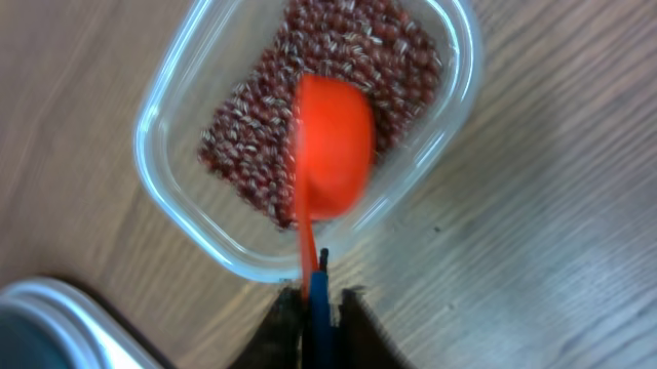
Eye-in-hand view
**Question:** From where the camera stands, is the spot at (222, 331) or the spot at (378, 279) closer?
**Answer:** the spot at (378, 279)

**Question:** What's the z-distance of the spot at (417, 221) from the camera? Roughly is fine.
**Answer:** approx. 21 cm

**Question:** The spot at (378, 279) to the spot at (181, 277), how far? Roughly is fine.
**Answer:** approx. 16 cm

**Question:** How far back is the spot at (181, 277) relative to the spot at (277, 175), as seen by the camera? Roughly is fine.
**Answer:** approx. 7 cm

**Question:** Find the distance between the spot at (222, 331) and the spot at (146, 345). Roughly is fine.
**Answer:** approx. 8 cm

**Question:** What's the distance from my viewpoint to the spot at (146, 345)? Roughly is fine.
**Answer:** approx. 29 cm

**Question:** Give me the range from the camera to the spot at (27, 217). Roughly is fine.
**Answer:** approx. 30 cm

